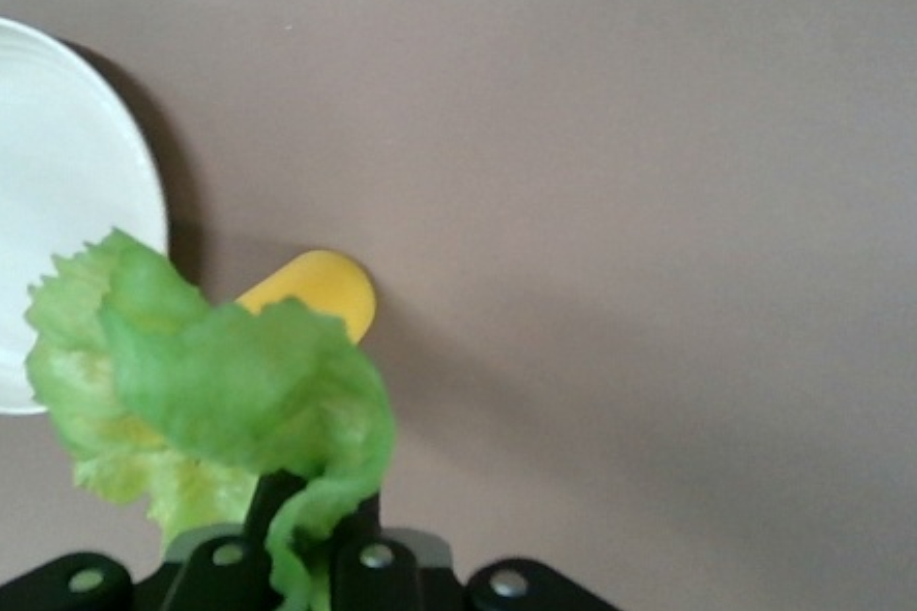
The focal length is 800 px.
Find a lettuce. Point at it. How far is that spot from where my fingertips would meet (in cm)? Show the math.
Where the fingertips would meet: pixel (328, 498), depth ~ 16.4 cm
Lettuce: pixel (179, 398), depth ~ 16.3 cm
Ahead = object depth - fingertip depth = 16.3 - 16.4 = -0.1 cm
Right of the fingertips ~ -3.0 cm
Down from the fingertips ~ -2.1 cm
Distance = sqrt(ahead**2 + right**2 + down**2) = sqrt((-0.1)**2 + (-3.0)**2 + (-2.1)**2) = 3.7 cm
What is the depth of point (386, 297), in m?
0.364
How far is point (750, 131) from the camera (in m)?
0.312
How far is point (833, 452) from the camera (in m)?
0.325
